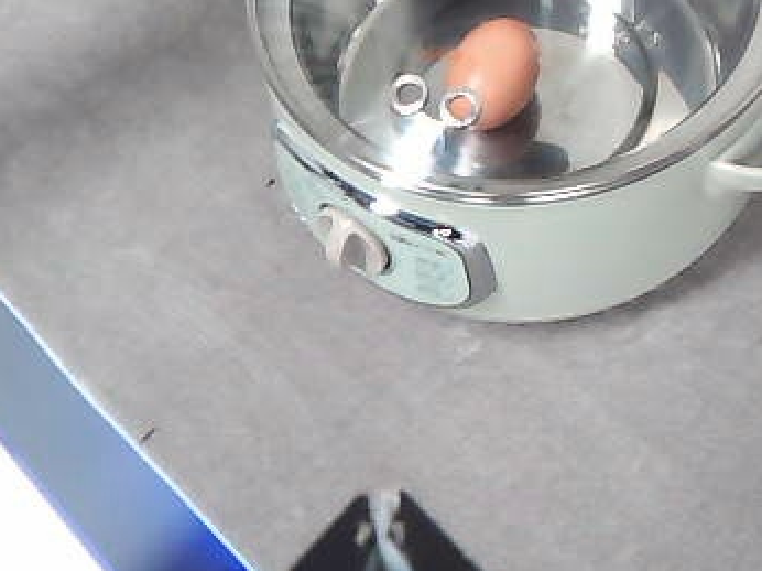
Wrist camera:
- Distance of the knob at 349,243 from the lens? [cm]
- 43.1 cm
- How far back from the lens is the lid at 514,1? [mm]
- 536 mm
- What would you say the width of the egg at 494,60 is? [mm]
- 44 mm
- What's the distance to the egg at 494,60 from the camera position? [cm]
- 45.8 cm
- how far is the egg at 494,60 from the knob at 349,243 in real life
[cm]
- 11.2 cm
